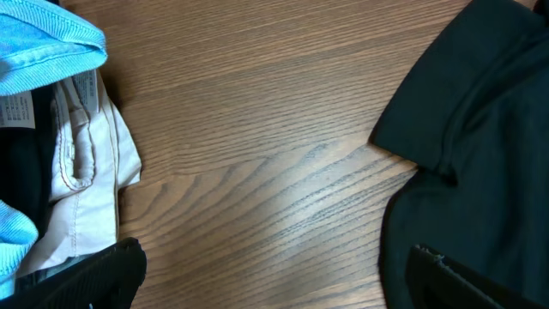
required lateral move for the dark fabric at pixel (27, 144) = left
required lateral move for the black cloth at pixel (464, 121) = right
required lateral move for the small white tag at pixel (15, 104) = left
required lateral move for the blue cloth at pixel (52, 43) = left
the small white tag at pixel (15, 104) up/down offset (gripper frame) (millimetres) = up: 25
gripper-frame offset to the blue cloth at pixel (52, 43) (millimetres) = left: 143, up: 59, forward: 119
